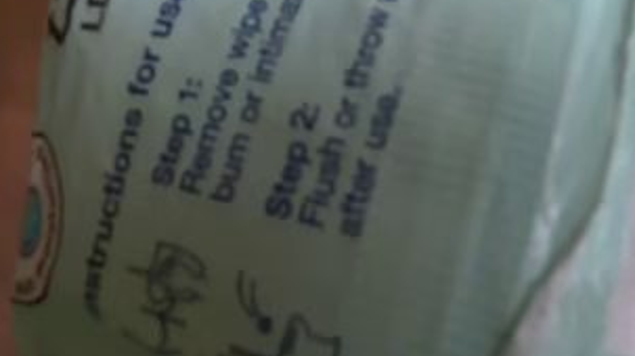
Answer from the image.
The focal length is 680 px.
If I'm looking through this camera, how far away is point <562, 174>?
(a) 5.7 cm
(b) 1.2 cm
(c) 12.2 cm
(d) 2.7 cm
(a)
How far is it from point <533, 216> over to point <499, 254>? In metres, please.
0.004 m
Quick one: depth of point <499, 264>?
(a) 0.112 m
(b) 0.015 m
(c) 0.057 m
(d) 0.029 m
(c)
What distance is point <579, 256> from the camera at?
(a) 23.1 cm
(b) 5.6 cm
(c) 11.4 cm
(b)
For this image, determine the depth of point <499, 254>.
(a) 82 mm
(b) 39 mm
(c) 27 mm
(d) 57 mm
(d)
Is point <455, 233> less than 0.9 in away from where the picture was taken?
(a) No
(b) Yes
(a)
